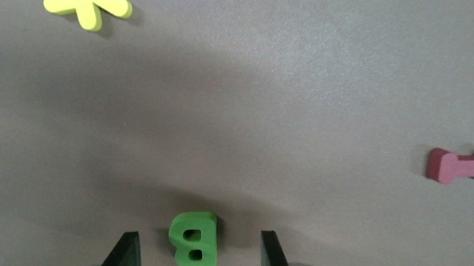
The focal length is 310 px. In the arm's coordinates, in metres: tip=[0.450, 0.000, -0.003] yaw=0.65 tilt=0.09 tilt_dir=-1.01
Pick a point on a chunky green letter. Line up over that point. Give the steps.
Chunky green letter: pixel (192, 232)
Going straight down, the gripper lands at: (200, 244)
Gap right in the picture ≈ -0.004 m
Gap up in the picture ≈ 0.005 m
Picture right, in the arm's axes = (cos(yaw), sin(yaw)) = (cos(0.65), sin(0.65)) = (0.796, 0.605)
Picture up, in the arm's axes = (-sin(yaw), cos(yaw)) = (-0.605, 0.796)
Move = gap right × picture right + gap up × picture up = -0.004 × (0.796, 0.605) + 0.005 × (-0.605, 0.796) = (-0.006, 0.002) m
Target = tip + move = (0.450, 0.000) + (-0.006, 0.002) = (0.444, 0.002) m
Distance to move = √((-0.006)² + 0.002²) = 0.006 m
Lined up already (within 0.02 m)? 0.006 < 0.02, so yes
